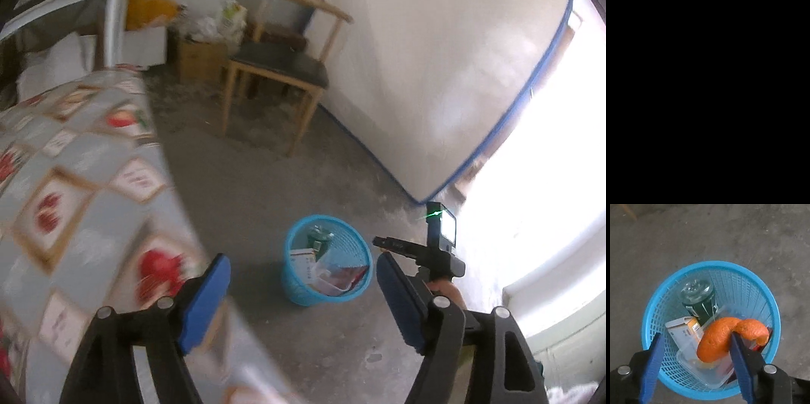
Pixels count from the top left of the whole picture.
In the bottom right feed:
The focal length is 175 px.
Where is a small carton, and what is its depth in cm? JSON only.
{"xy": [683, 330], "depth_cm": 33.1}
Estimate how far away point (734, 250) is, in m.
0.564
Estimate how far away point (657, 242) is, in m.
0.693
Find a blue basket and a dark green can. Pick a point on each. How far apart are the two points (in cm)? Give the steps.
Blue basket: pixel (756, 289), depth ≈ 28.4 cm
Dark green can: pixel (698, 300), depth ≈ 30.8 cm
Gap in the image plane ≈ 10.1 cm
Depth gap = 30.8 - 28.4 = 2.4 cm
Straight-line distance = √(gap in the image plane² + depth gap²) = √(10.1² + 2.4²) = 10.4 cm
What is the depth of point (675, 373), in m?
0.309
